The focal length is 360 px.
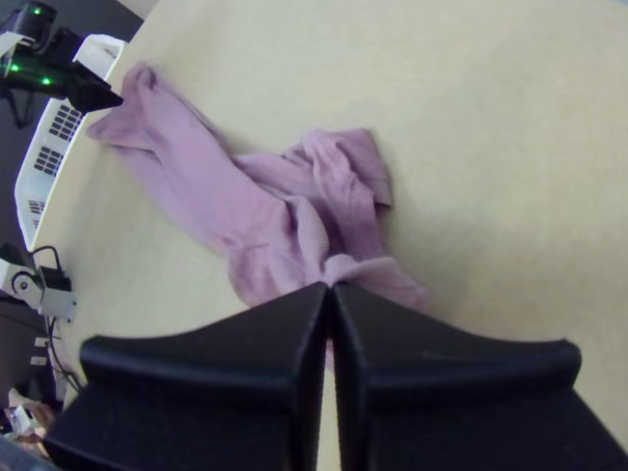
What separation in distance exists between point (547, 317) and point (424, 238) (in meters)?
0.11

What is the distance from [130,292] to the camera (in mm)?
414

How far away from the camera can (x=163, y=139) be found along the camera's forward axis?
0.41 meters

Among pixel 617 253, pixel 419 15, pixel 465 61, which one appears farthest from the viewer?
pixel 419 15

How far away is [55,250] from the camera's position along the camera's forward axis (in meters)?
0.52

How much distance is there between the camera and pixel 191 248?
1.215 feet

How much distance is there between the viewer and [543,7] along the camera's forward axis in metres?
0.23

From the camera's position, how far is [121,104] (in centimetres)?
46.9

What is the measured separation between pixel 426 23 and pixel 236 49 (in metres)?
0.25

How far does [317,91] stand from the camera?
33.0 cm

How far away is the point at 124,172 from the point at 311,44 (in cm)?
33.1

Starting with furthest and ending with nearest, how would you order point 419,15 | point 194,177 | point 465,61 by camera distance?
point 194,177 > point 419,15 > point 465,61

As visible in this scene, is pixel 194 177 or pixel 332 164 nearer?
pixel 332 164

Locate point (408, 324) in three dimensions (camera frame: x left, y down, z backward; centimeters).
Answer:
(-1.8, 1.7, -6.5)

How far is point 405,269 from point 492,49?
0.676 ft

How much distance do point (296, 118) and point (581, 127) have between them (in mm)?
260

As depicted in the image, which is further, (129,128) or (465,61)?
(129,128)

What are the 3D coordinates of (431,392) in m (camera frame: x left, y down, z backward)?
(-0.014, 0.019, -0.039)

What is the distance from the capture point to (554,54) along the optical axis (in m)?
0.22

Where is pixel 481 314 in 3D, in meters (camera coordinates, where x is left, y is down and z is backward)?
(-0.116, 0.058, -0.227)

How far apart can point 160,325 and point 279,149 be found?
0.784 ft

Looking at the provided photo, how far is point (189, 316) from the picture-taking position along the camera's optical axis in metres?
0.35

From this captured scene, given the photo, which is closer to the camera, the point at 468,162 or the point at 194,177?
the point at 468,162
